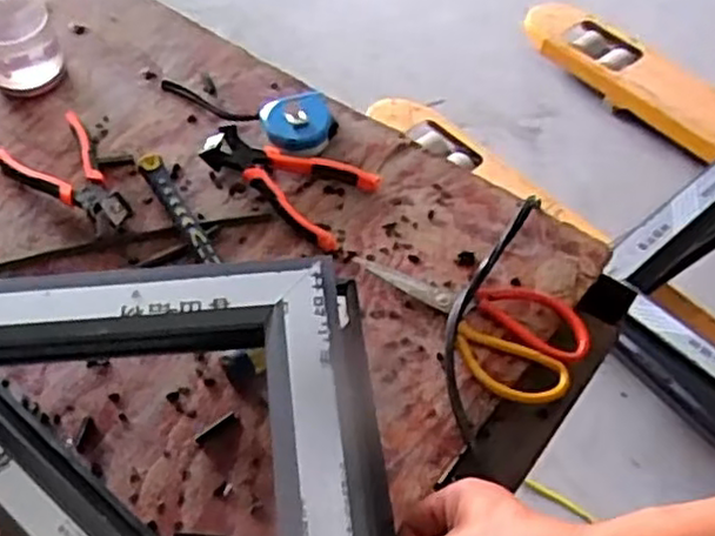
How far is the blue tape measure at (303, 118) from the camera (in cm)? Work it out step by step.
Endpoints: (259, 123), (337, 123)
Real size ~ 7.8 cm
Apparent size = 337 - 259 = 78 px
Focal length ~ 760 px
Depth = focal length * real size / apparent size = 760 * 7.8 / 78 = 76.0 cm
